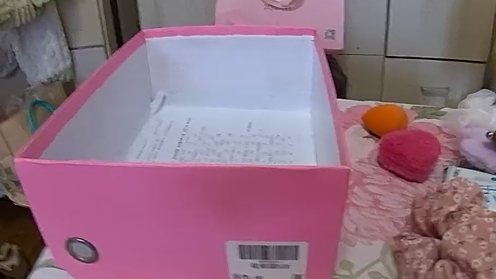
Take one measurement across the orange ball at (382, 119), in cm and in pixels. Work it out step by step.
Real size: about 5.1 cm
Opposite edges: (363, 126), (406, 112)
Apparent size = sqrt((406 - 363)^2 + (126 - 112)^2) = 45 px
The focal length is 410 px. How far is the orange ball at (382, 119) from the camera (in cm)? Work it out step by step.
Depth = focal length * real size / apparent size = 410 * 5.1 / 45 = 46.5 cm
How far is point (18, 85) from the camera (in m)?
1.274
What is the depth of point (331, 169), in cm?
20.8
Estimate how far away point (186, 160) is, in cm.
41.2
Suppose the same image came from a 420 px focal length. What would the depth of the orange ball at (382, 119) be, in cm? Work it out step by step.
Depth = focal length * real size / apparent size = 420 * 5.1 / 45 = 47.6 cm
